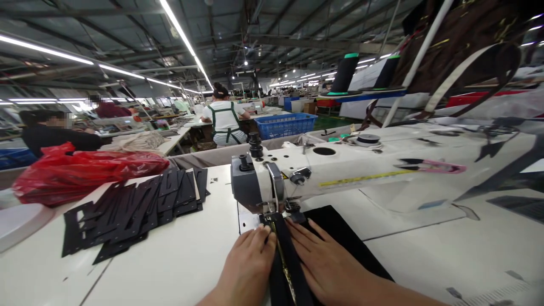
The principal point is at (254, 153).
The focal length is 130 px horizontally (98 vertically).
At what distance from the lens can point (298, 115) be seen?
1850mm

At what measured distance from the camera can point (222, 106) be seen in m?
1.41

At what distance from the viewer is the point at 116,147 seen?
822mm

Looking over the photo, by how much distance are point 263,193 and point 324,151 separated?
11.9cm

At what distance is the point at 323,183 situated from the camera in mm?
184

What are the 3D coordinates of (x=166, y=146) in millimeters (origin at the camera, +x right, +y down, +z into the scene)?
(-729, -73, 1094)

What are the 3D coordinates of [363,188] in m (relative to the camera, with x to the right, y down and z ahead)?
(0.292, 0.128, 0.357)

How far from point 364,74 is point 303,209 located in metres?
0.71

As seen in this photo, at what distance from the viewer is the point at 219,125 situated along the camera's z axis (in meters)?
1.44

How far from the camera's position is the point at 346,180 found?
0.19 metres

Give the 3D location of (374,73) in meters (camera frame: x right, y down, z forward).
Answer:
(0.472, -0.417, 0.521)

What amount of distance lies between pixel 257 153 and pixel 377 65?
0.74 meters

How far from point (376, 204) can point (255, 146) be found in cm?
36.6

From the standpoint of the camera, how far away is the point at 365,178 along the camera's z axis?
188 millimetres

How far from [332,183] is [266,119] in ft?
5.58

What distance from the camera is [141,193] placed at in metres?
0.42

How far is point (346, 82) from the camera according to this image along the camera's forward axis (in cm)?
40.7

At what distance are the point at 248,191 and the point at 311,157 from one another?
0.10 metres
